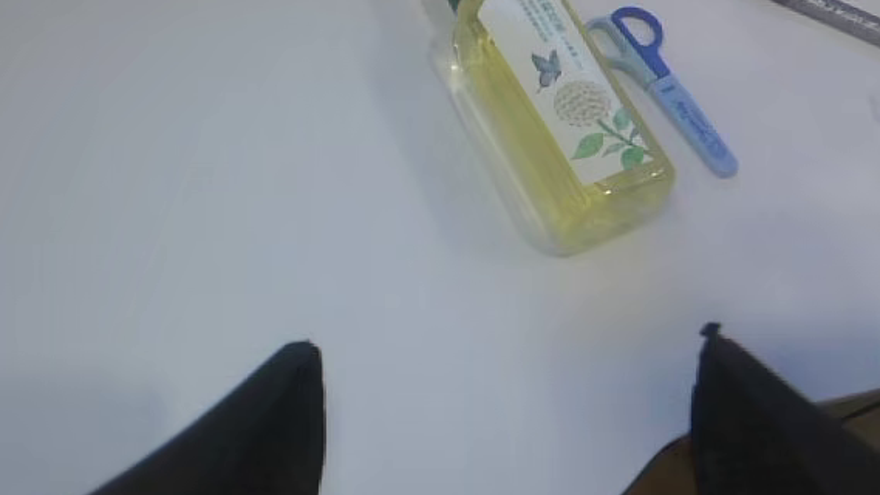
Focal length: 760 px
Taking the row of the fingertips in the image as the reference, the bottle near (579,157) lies above it.
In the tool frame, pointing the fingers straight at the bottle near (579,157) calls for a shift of 34 mm right and 36 mm down.
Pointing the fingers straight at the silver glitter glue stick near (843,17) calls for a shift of 208 mm right and 5 mm up.
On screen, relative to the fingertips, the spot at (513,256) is higher.
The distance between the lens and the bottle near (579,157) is 348 mm.
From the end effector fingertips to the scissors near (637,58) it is 353 mm.
